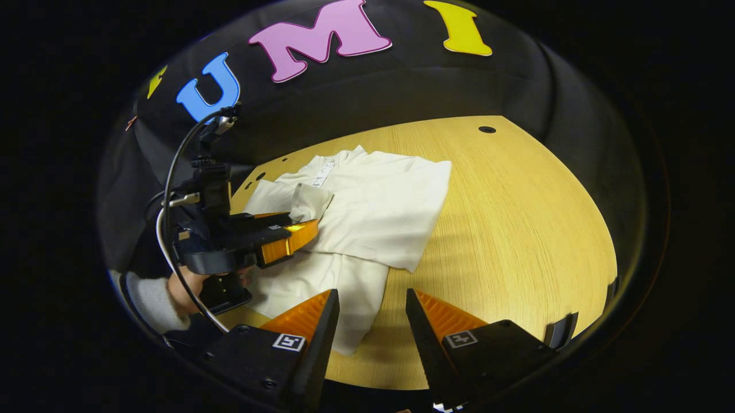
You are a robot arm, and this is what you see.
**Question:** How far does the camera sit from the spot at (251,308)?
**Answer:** 24.6 cm or so.

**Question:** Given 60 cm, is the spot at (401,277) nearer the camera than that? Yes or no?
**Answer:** yes

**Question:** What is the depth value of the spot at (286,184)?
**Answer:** Approximately 50.9 cm.

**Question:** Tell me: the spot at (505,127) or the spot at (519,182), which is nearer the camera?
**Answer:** The spot at (519,182), I think.

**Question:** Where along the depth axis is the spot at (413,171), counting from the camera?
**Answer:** Estimated at 32.8 cm.

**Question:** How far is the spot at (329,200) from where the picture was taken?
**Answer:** It's roughly 36.1 cm from the lens.

